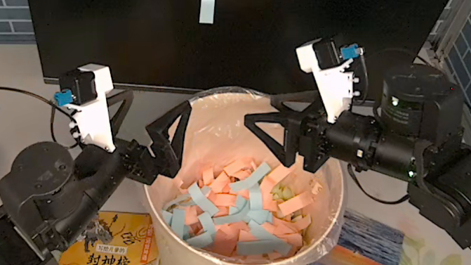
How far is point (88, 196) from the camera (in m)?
0.543
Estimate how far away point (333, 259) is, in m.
0.881
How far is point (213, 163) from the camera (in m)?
0.876
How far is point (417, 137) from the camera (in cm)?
50.4
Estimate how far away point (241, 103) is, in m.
0.762
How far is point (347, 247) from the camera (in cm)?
90.7
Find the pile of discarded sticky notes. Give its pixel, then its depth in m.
(241, 209), 0.804 m
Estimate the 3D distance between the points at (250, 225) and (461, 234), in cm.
36.0
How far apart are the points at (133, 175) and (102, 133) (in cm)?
6.9
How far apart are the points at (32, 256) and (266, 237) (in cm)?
41.1
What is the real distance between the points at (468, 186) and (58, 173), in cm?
37.5
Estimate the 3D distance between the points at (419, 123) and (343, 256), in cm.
47.5
